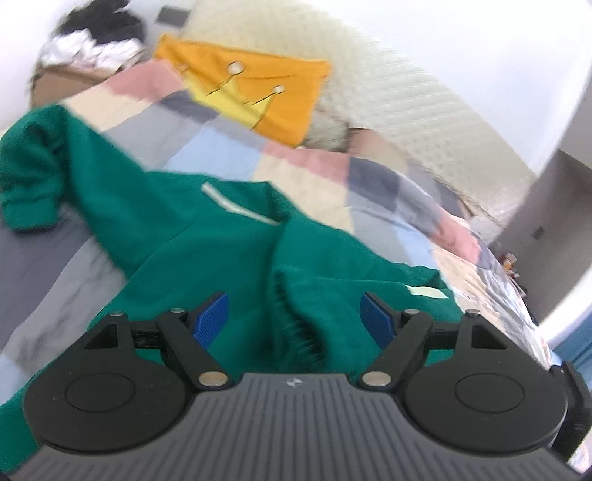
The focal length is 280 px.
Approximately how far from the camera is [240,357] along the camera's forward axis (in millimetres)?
234

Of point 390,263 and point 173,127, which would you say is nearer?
point 390,263

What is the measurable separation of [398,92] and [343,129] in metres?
0.280

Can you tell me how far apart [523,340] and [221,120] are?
1.168m

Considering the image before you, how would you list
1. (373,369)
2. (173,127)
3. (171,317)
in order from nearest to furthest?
(373,369) < (171,317) < (173,127)

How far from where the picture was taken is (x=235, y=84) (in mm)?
803

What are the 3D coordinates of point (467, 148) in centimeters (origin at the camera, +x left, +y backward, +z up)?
(-77.6, -105.2, 38.2)

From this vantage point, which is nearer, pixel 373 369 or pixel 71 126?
pixel 373 369

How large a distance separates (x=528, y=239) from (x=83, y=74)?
2.385 metres

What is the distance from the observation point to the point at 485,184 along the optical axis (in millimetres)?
1128

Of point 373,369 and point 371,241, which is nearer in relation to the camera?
point 373,369

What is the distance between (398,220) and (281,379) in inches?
30.98

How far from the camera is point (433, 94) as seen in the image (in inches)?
37.72

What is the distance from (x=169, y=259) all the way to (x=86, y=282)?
0.337 feet

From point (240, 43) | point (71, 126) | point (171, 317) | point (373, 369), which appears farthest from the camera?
point (240, 43)

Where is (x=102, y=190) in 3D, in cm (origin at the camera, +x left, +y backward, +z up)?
(22.5, -26.4, 4.9)

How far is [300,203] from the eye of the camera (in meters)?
0.597

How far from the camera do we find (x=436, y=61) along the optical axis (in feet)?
3.051

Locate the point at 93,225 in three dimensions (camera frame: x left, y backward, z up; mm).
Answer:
(227, -252, 9)

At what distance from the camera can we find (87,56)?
2.017 feet

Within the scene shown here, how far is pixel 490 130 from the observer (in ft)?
3.301

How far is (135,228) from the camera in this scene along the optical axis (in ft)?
0.884

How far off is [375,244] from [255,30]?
887 mm
